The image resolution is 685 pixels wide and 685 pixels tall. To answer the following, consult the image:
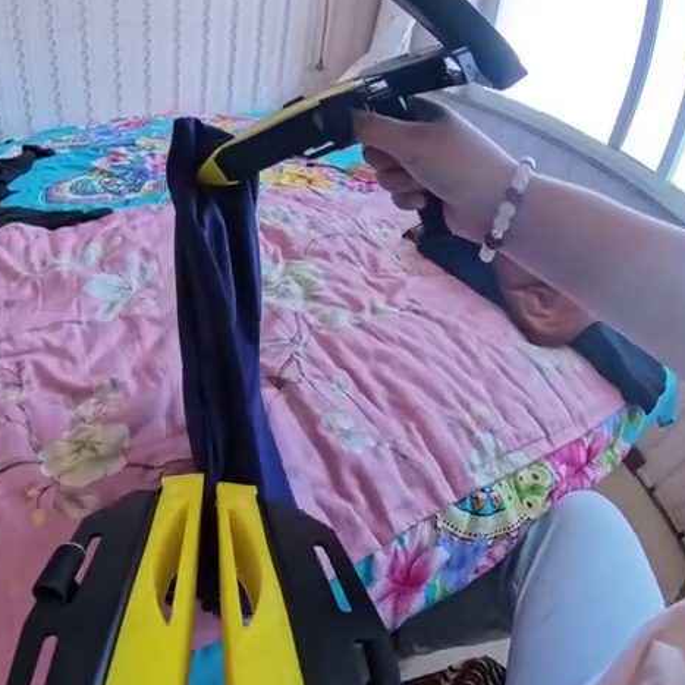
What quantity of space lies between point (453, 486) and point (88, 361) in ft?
1.605

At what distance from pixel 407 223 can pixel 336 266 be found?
409 mm

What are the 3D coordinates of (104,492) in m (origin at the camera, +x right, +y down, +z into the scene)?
(-0.227, 0.136, 0.332)

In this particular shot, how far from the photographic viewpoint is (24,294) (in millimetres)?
538

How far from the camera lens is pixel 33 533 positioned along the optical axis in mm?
275

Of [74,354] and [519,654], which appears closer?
[519,654]

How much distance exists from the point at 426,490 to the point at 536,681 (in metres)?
0.250

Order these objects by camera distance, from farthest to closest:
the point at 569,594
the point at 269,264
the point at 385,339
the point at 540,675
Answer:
1. the point at 269,264
2. the point at 385,339
3. the point at 569,594
4. the point at 540,675

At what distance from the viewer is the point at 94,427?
38.8 centimetres

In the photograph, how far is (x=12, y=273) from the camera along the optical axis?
22.82 inches

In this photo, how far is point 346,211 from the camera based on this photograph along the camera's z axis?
1091 mm

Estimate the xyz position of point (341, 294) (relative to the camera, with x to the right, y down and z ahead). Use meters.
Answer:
(-0.001, -0.085, 0.747)

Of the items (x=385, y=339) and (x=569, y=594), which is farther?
(x=385, y=339)

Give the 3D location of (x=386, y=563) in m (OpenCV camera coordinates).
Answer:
(0.057, 0.227, 0.401)

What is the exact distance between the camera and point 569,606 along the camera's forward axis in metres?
0.388

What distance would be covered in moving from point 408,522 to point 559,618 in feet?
0.718

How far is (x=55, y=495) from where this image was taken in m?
0.312

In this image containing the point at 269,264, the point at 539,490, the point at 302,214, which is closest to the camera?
the point at 539,490

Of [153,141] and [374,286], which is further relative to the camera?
[153,141]

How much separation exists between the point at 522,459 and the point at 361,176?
1.163m

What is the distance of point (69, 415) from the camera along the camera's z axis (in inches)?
15.39

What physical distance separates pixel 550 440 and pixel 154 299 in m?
0.658

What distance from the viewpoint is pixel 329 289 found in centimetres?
75.0
